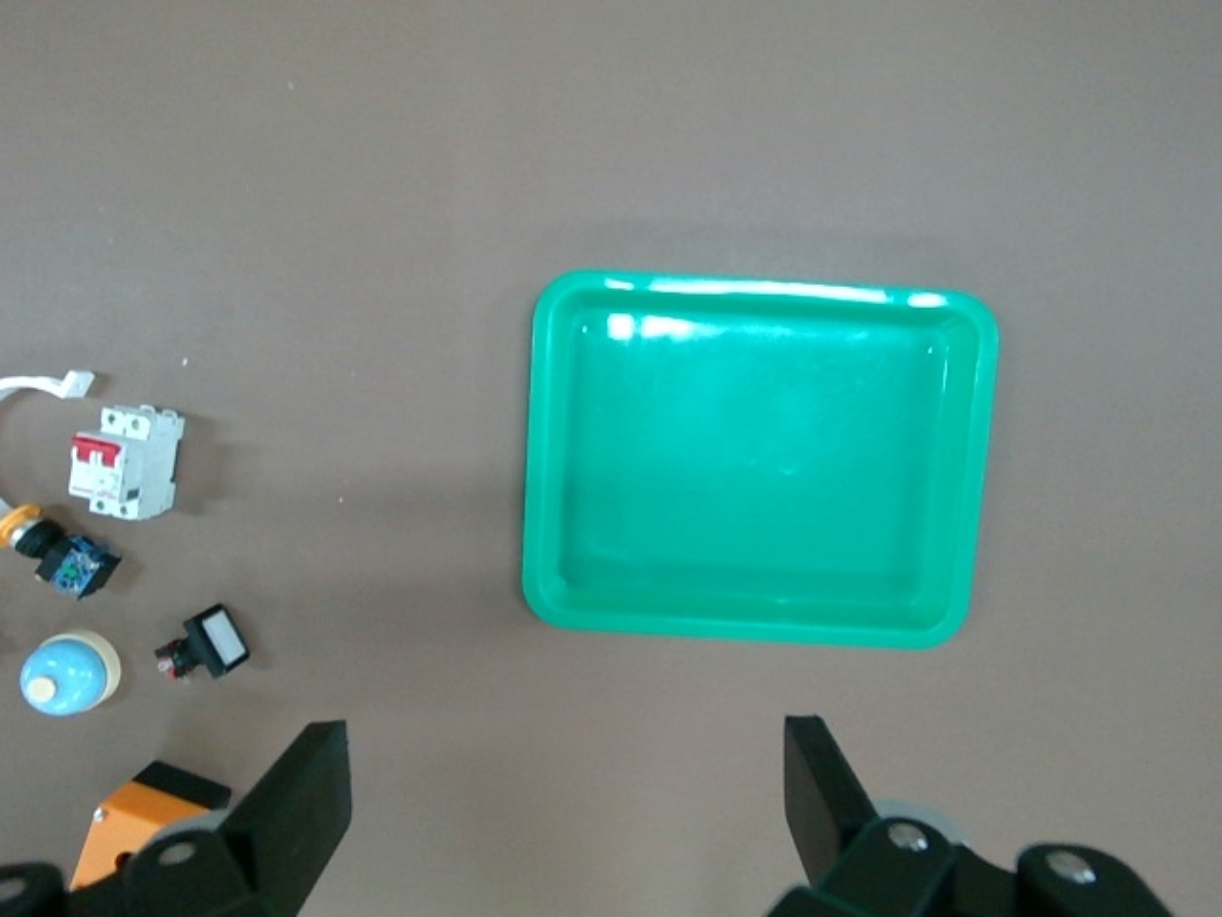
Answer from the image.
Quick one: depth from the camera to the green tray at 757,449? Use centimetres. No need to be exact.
56 centimetres
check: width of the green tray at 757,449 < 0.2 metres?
no
